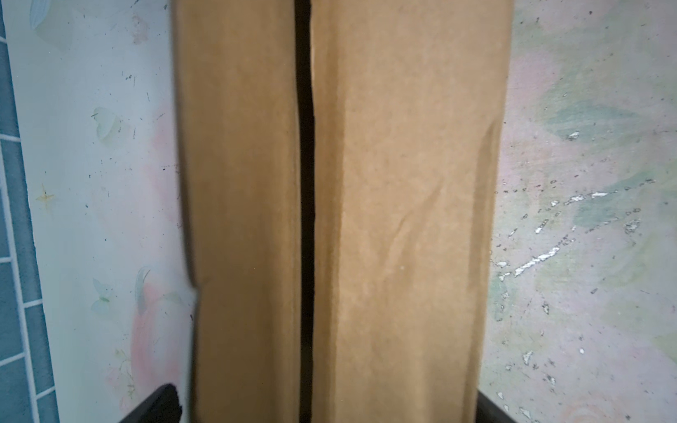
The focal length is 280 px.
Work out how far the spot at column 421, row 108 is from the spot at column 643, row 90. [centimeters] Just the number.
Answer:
22.5
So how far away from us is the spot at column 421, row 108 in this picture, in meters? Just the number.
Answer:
0.070
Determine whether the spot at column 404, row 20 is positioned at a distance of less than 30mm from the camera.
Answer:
No.
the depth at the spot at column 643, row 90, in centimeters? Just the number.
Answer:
20.5
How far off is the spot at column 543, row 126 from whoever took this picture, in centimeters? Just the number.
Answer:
21.5
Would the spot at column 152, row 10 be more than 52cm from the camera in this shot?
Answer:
No.
